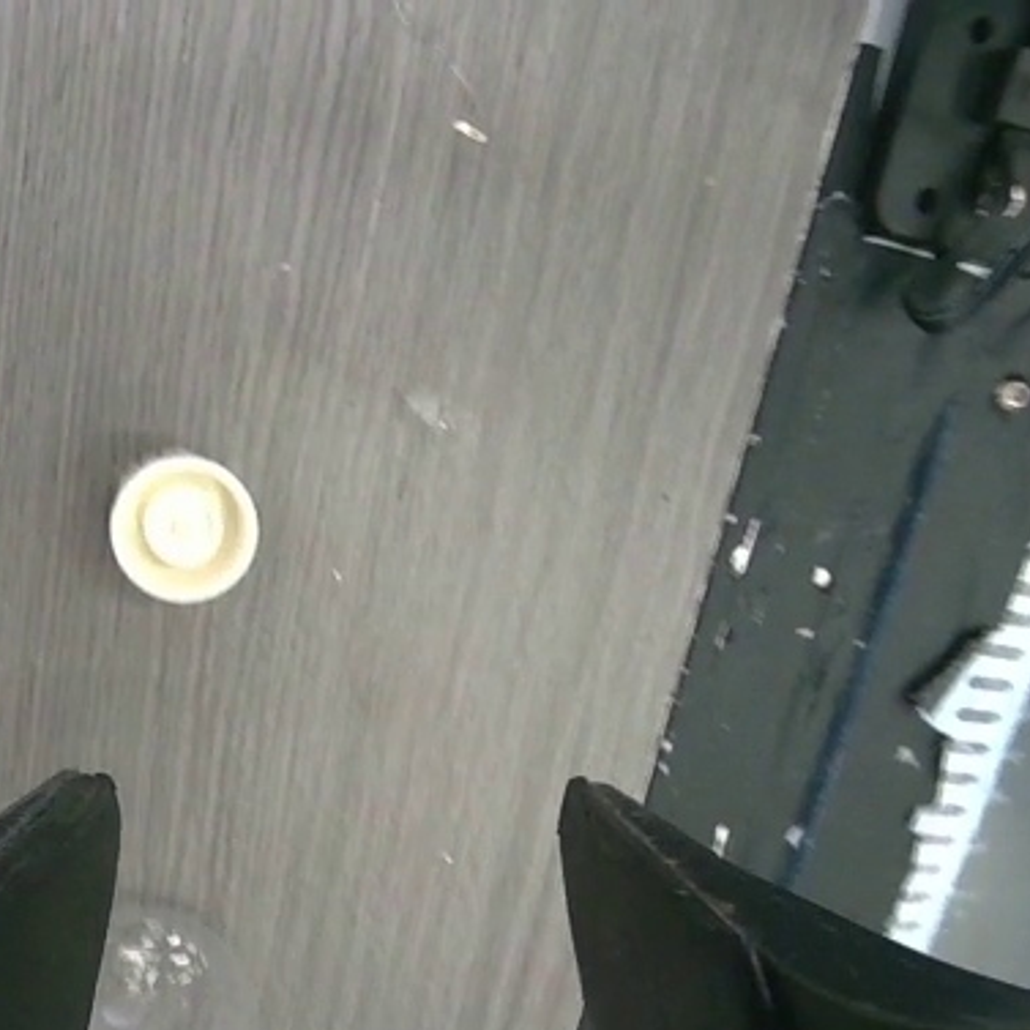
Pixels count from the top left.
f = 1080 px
From this view, does the cream-white cap at (184, 525) appear wider than 5 cm?
No.

Assuming the camera doesn't move, which way should the cream-white cap at (184, 525) be pushed sideways so it sits in the horizontal centre of the image?
Right.

